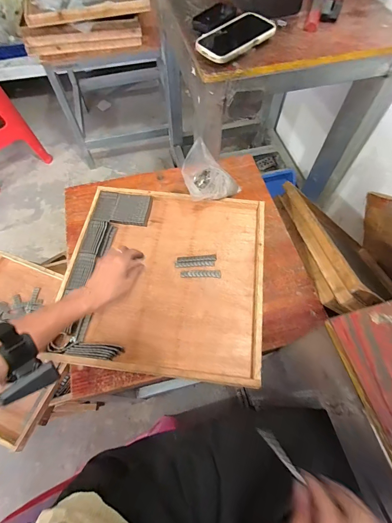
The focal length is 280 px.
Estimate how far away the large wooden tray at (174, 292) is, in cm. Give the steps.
Endpoints: (56, 295), (263, 295)
Real size ≈ 43.2 cm
Size in the image = 263 − 56 = 207 px
Distance from the camera = focal length × real size ÷ size in the image = 280 × 43.2 ÷ 207 = 58.4 cm
